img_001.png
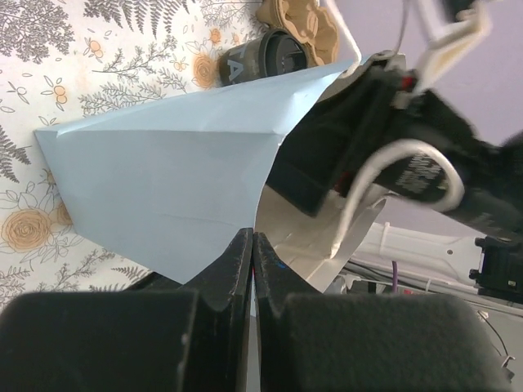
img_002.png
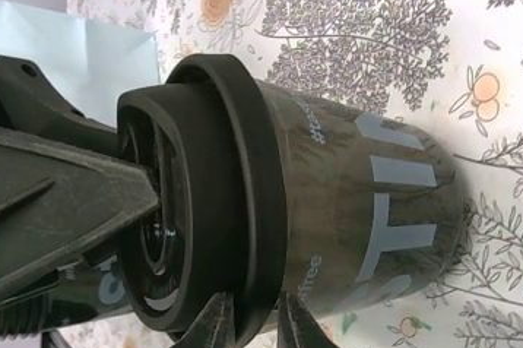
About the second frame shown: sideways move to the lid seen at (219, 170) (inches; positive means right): -0.4
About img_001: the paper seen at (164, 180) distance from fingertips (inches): 2.4
